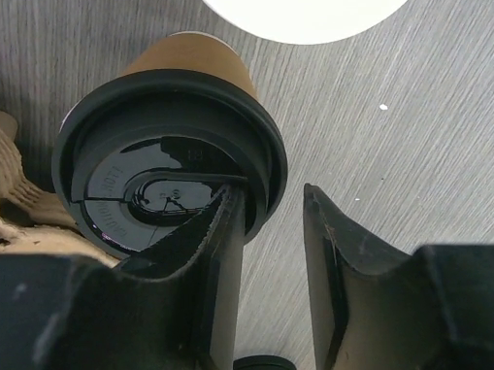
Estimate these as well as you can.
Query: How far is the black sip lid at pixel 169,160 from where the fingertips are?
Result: 4.1 cm
